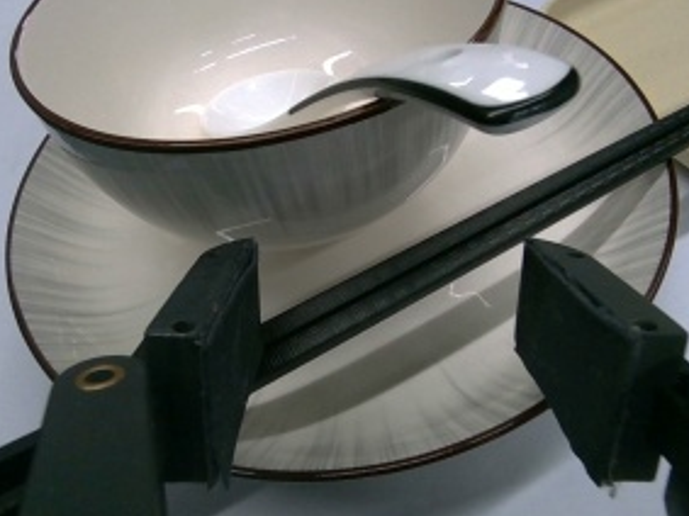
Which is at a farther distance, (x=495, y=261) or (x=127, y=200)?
(x=495, y=261)

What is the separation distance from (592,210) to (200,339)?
0.398 ft

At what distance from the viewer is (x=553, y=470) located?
0.401 feet

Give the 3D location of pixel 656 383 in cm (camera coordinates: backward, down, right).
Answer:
(-6.6, 1.5, 3.8)

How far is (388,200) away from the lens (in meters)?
0.117

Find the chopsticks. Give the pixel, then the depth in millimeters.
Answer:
[578, 181], 118 millimeters

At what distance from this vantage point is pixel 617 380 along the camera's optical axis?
67mm

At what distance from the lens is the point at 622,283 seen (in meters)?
0.076

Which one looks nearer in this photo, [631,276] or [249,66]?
[631,276]

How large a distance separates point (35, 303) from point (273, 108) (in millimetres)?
86

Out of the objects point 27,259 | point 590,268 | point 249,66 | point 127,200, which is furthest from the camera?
point 249,66

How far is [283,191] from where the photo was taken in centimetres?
10.0

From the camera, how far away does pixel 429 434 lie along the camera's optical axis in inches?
4.18

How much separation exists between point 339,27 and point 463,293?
92 mm

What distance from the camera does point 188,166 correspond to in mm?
93

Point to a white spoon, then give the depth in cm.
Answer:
(454,76), 7.3 cm

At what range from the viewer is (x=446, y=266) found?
10.5 centimetres

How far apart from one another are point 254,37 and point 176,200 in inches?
3.46

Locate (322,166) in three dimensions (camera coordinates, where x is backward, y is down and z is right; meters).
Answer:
(-0.097, -0.017, -0.004)
